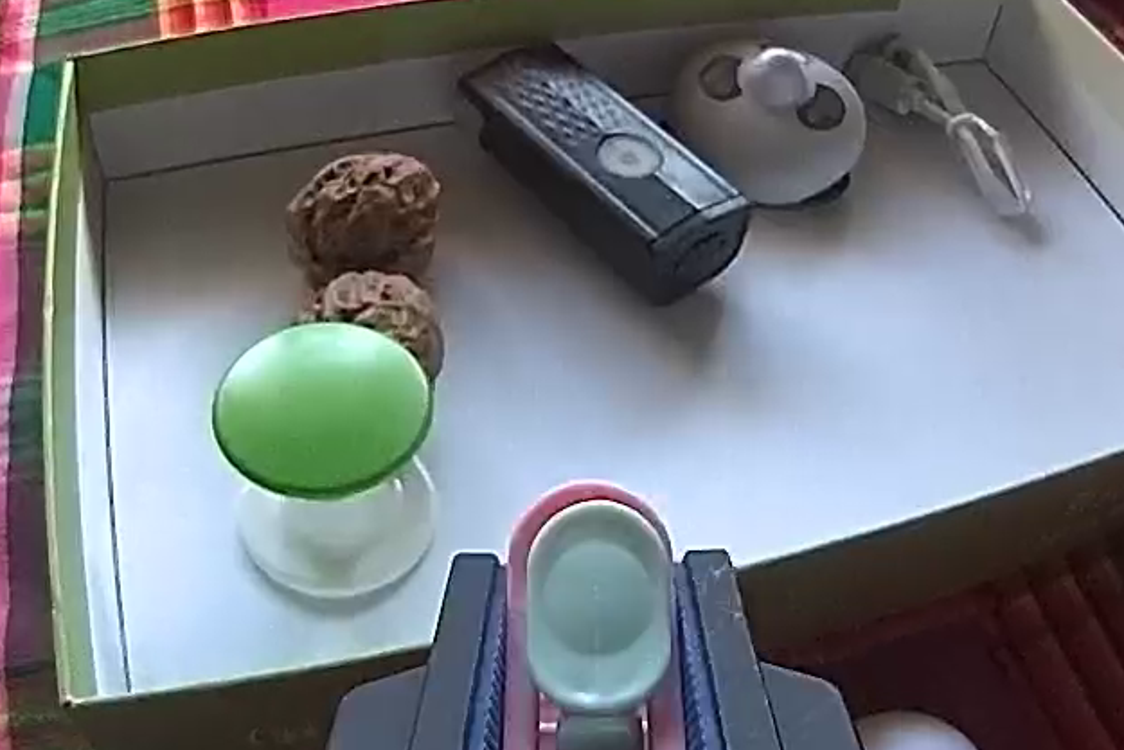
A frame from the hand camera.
1. In a Ken Burns effect going from the black remote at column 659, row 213 to the green lid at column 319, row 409, does the view drift left or right?
Left
2. Which direction, right or left from the camera's perspective, does the green lid travel if someone pushes it directly toward the black remote?
Right
3. Scanning upward from the bottom edge of the image, which of the green lid or the black remote do you hit first?
The green lid
